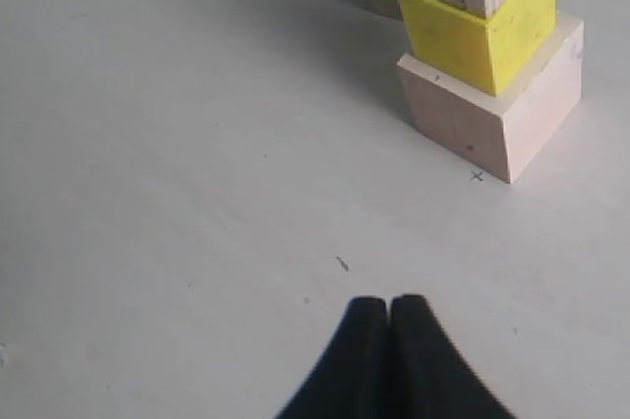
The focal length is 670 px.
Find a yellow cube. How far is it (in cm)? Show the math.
Location: (481, 51)
Opposite edges: (412, 45), (556, 13)
Span in the image = √((556 − 412)² + (45 − 13)²) = 148 px
Physical span ≈ 8.2 cm
Distance from the camera = focal length × physical span / span in the image = 670 × 8.2 / 148 = 37.1 cm
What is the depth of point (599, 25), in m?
0.497
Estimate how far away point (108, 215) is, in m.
0.506
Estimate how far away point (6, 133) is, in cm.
57.3
